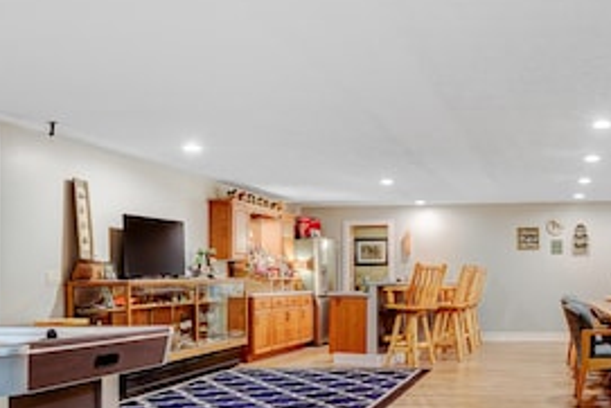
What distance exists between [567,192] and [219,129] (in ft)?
18.2

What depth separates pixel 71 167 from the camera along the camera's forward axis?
7.25m

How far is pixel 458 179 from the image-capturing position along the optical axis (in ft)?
29.2

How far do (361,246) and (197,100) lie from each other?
22.9 ft

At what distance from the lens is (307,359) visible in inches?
351

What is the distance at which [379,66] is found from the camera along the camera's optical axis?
178 inches

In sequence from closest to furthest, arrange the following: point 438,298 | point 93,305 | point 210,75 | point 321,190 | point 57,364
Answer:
point 57,364 → point 210,75 → point 93,305 → point 438,298 → point 321,190

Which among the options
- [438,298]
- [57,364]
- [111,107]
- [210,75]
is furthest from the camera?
[438,298]

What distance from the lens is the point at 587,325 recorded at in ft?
16.8

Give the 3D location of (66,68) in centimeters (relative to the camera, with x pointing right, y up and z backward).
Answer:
(-140, 79, -498)

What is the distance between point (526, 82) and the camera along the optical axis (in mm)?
4630

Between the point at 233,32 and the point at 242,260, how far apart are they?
18.7 ft

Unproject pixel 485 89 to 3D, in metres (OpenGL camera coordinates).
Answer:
(1.24, 0.79, -4.86)

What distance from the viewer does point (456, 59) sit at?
14.1 feet

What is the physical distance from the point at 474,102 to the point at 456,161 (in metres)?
2.46

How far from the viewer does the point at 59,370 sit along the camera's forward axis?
2810mm

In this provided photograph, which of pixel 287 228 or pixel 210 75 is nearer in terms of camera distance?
pixel 210 75

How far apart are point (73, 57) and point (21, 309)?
2769 millimetres

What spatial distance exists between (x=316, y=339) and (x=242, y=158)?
393 cm

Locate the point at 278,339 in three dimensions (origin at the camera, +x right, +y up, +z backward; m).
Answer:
(-0.33, -1.80, -9.61)

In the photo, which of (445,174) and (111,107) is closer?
(111,107)

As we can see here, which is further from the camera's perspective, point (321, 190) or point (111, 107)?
point (321, 190)

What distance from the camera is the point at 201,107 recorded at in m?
5.82
